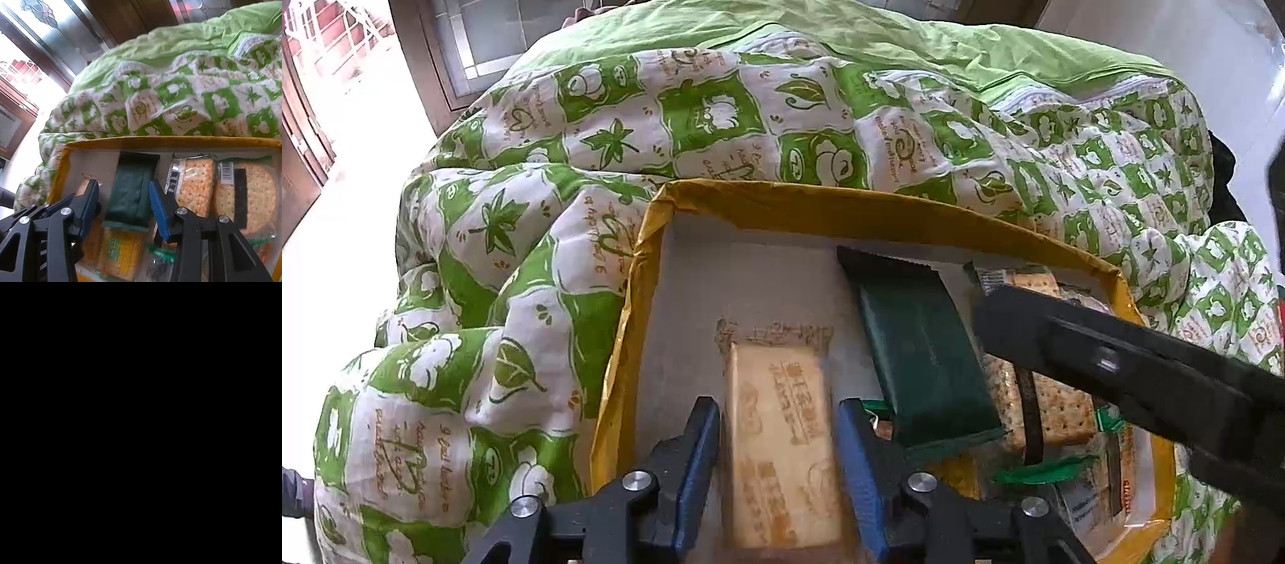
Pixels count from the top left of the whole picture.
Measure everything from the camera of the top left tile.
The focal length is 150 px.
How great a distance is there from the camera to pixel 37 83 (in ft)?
8.67

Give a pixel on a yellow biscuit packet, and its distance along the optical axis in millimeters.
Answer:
(120, 251), 125 millimeters

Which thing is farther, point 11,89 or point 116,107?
point 11,89

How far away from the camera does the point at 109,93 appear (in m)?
0.19

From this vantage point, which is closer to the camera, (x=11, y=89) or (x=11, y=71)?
(x=11, y=89)

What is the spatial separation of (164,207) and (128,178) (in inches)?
3.29

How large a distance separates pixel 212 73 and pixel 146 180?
0.19 meters

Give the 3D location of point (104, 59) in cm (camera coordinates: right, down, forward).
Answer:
(-9.4, -22.1, 33.8)

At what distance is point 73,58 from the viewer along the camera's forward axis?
847 millimetres

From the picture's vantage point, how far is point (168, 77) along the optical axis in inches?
6.81

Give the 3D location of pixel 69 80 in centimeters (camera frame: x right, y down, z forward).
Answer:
(-59.0, -52.2, 104.1)

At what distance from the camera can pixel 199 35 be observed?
0.26m

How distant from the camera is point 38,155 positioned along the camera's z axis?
43.62 inches

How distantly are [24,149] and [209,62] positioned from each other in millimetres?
1878

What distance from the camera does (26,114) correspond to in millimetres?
1381

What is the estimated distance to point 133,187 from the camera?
5.93 inches

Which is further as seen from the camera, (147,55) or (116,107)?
(147,55)

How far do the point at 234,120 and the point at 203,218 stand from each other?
0.367 feet
